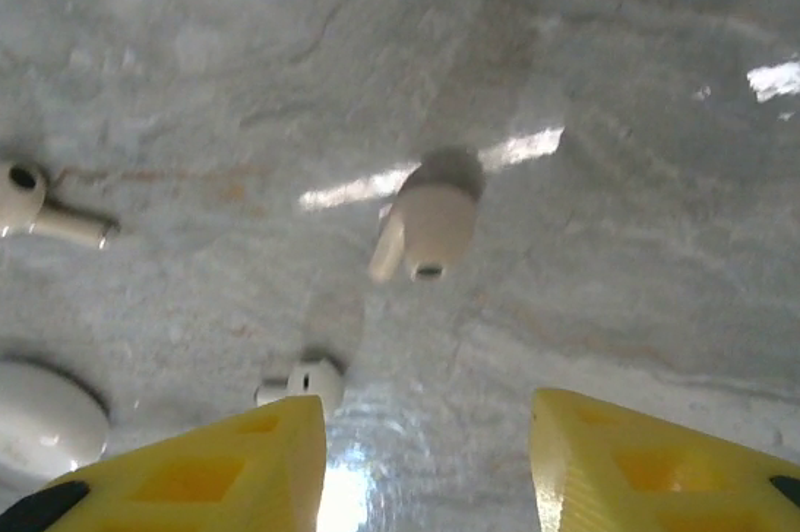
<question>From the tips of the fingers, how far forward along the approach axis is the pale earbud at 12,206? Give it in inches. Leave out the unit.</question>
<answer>1.9</answer>
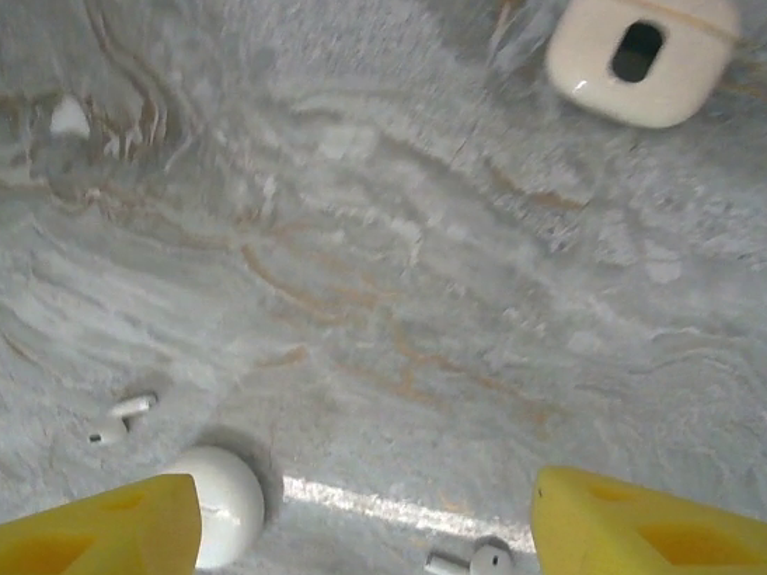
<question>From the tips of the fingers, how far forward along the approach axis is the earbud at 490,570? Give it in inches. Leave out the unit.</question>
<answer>2.7</answer>
